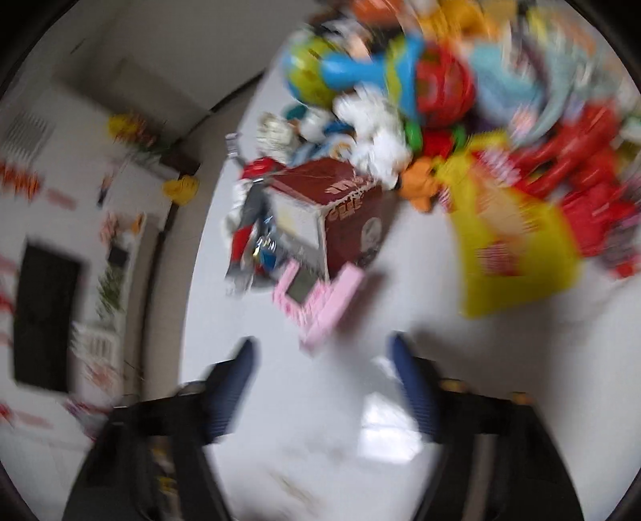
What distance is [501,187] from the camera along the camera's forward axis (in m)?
0.104

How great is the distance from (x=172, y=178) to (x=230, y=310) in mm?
2794

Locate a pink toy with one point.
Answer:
(317, 301)

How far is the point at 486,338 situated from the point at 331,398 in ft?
0.351

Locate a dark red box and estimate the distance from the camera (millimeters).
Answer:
(345, 209), 123 millimeters

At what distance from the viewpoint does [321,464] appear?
14.1 centimetres

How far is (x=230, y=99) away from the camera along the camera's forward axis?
2694 mm

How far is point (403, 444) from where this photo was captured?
12.0cm

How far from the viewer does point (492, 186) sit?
10.7cm

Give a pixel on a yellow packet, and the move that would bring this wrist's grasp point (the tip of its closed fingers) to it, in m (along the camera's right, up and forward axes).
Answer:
(513, 249), offset (0.095, 0.051, -0.032)

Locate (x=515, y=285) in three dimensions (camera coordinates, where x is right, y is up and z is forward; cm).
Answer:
(9.6, -0.3, 9.6)

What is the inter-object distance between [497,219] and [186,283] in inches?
77.50

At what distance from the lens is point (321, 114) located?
0.171m

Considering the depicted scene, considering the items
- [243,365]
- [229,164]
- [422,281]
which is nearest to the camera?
[243,365]

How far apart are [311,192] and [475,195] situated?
91mm

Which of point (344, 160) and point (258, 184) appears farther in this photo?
point (258, 184)

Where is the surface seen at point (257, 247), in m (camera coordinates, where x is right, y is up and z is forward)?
(-0.053, 0.025, 0.192)

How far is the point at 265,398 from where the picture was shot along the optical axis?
0.181 m

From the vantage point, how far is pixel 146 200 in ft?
6.380

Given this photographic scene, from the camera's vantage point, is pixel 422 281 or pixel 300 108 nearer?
pixel 422 281
